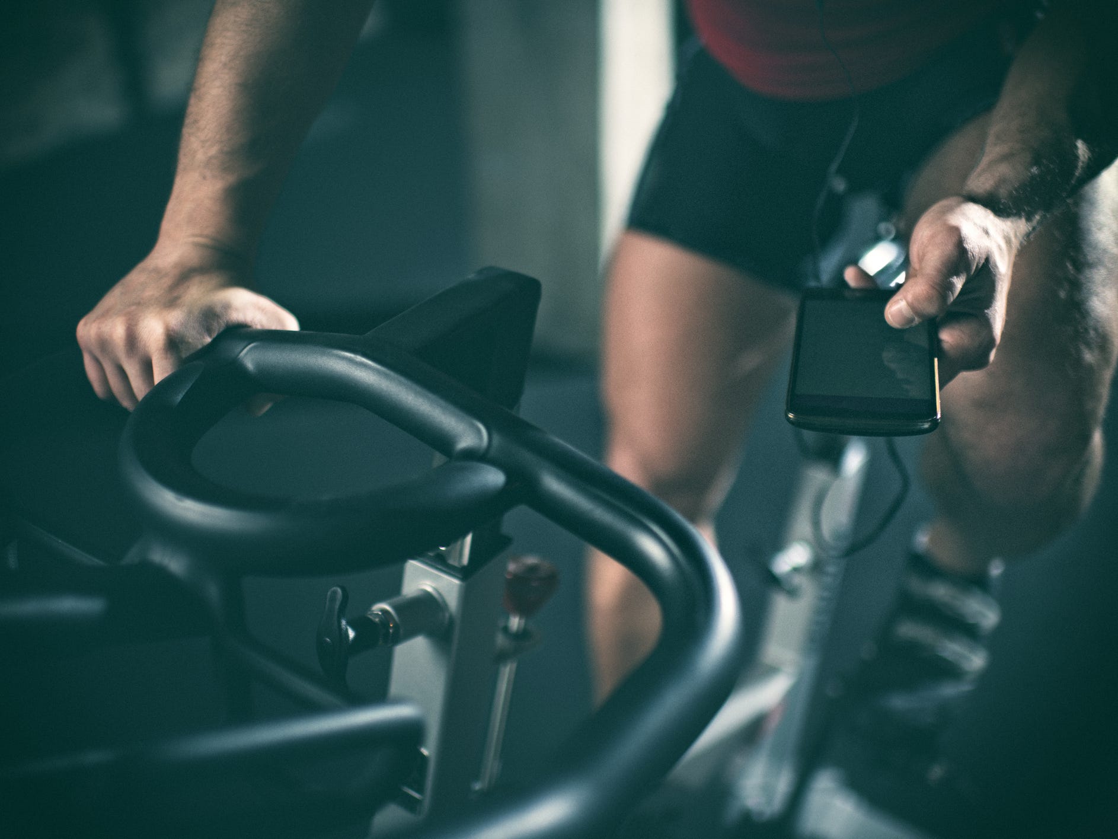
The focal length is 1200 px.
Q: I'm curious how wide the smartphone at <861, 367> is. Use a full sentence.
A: The width across the smartphone at <861, 367> works out to 82 millimetres.
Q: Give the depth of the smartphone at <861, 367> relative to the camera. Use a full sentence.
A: The camera is separated from the smartphone at <861, 367> by 611 millimetres.
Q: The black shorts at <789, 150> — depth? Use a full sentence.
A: The distance from the camera to the black shorts at <789, 150> is 898 millimetres.
